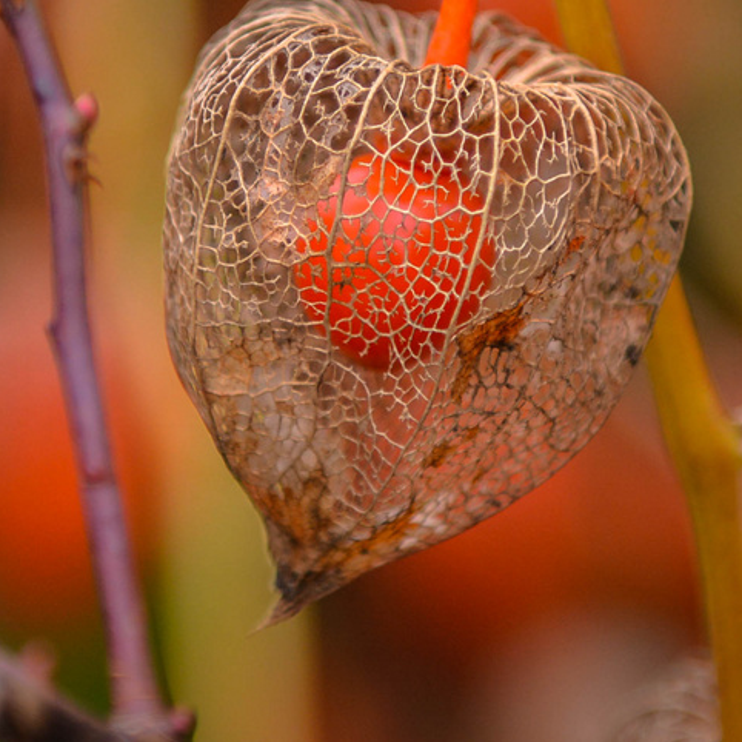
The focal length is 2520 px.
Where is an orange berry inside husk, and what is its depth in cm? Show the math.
Pixel: (391, 259)
Opposite edges: (348, 354), (437, 165)
Span in pixels = √((437 − 348)² + (354 − 165)²) = 209 px
True span ≈ 1.6 cm
Depth = focal length × true span / span in pixels = 2520 × 1.6 / 209 = 19.3 cm
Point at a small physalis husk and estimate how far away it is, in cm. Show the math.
Pixel: (405, 270)
Opposite edges: (296, 610), (479, 17)
Span in pixels = √((479 − 296)² + (610 − 17)²) = 621 px
True span ≈ 4.7 cm
Depth = focal length × true span / span in pixels = 2520 × 4.7 / 621 = 19.1 cm
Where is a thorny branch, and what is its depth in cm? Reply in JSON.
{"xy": [39, 74], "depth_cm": 20.0}
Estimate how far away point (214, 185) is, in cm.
19.3
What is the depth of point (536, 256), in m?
0.188
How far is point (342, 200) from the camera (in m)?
0.189
